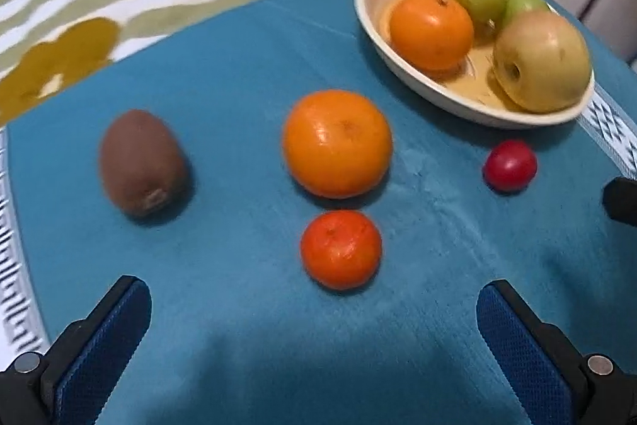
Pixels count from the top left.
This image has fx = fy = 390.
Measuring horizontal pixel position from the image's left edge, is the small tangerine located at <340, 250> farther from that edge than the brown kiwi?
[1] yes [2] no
[1] yes
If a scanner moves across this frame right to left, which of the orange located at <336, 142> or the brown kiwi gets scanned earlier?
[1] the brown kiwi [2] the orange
[2] the orange
